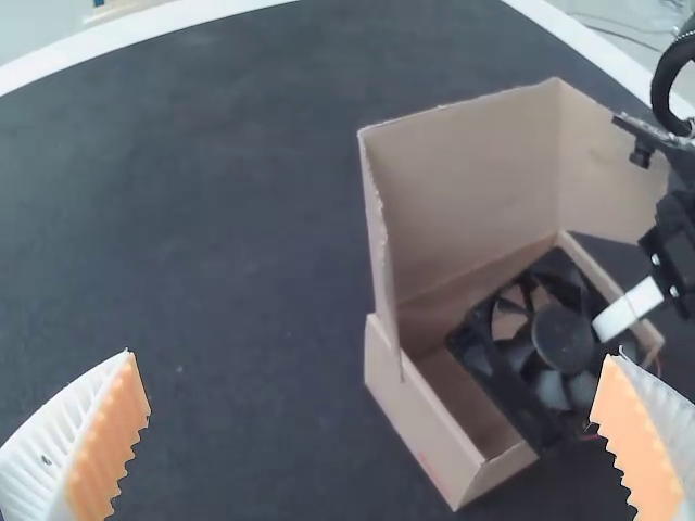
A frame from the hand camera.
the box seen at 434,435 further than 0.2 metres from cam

yes

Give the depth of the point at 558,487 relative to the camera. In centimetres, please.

40.2 centimetres

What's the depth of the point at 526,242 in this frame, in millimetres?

435 millimetres

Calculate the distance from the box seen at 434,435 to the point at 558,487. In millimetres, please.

121 millimetres

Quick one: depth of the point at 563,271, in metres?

0.347 metres

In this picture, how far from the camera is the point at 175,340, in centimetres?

46.8 centimetres

